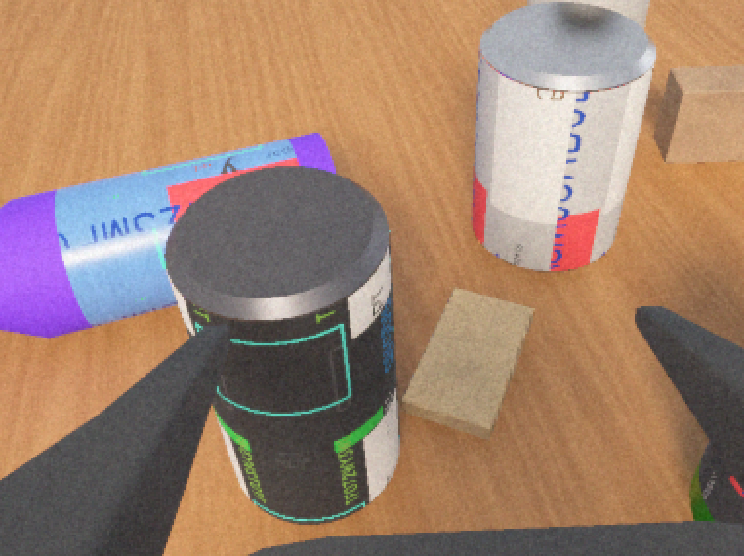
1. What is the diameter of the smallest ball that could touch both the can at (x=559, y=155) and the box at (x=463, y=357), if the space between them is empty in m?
0.03
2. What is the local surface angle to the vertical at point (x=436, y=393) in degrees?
90
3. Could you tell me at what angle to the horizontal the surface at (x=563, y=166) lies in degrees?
90
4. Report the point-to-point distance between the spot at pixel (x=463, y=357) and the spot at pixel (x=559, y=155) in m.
0.10
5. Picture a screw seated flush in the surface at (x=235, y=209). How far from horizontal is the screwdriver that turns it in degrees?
90
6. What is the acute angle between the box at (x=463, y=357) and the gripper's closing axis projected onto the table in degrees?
65
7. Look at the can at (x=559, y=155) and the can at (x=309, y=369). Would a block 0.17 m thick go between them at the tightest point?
No.
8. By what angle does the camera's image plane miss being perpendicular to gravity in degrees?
44
